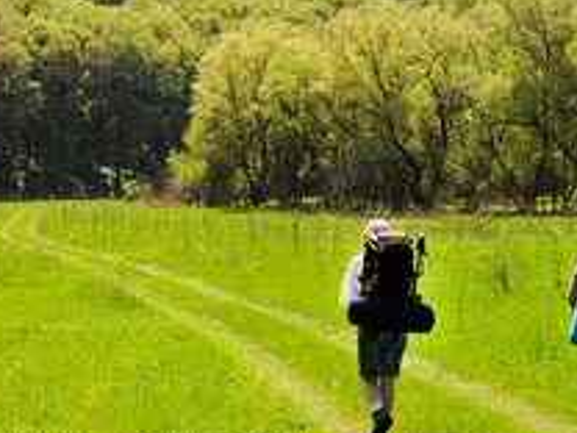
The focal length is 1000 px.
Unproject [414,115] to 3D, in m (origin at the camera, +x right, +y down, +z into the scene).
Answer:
(9.25, -7.53, 76.86)

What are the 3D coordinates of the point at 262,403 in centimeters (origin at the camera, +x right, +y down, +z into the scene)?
(-44, 297, 1572)

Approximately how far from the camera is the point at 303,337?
856 inches

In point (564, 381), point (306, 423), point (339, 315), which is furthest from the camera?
point (339, 315)

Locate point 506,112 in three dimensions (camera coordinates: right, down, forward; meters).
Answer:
(14.49, -6.96, 70.03)

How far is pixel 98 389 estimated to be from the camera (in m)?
16.6

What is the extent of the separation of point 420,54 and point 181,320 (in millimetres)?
54385

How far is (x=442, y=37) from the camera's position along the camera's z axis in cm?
7531

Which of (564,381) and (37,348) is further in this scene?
(37,348)

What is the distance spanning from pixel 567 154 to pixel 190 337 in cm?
5375

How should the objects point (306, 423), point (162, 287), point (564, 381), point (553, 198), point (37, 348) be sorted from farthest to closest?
point (553, 198)
point (162, 287)
point (37, 348)
point (564, 381)
point (306, 423)

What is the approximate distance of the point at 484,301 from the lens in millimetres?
26969

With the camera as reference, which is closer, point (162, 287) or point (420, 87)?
point (162, 287)

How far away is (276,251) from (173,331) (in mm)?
16386

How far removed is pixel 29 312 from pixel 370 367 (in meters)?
14.6

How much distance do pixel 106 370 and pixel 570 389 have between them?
26.6ft

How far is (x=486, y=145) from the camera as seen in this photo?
74363mm

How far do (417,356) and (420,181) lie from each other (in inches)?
2351

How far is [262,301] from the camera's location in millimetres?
27374

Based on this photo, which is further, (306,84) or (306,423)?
(306,84)

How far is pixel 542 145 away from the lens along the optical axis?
7211 cm

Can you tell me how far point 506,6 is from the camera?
70359 millimetres

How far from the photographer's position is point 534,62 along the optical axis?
69825mm
